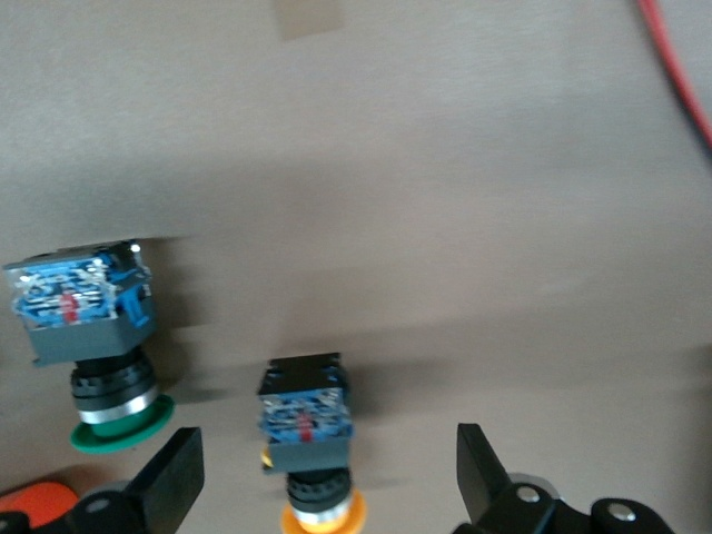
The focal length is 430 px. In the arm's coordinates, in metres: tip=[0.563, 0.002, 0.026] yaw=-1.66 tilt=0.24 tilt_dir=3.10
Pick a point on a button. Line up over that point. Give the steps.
Button: pixel (306, 428)
Spot straight below the gripper: (333, 421)
Offset right in the picture ≈ -0.011 m
Offset up in the picture ≈ -0.002 m
Picture right, in the arm's axes = (cos(yaw), sin(yaw)) = (cos(-1.66), sin(-1.66)) = (-0.089, -0.996)
Picture up, in the arm's axes = (-sin(yaw), cos(yaw)) = (0.996, -0.089)
Move = offset right × picture right + offset up × picture up = -0.011 × (-0.089, -0.996) + (-0.002) × (0.996, -0.089) = (-0.001, 0.011) m
New position = tip + move = (0.563, 0.002) + (-0.001, 0.011) = (0.562, 0.013) m
Distance to move = √((-0.001)² + 0.011²) = 0.011 m
Lined up before moving (within 0.02 m)? 0.011 < 0.02, so yes
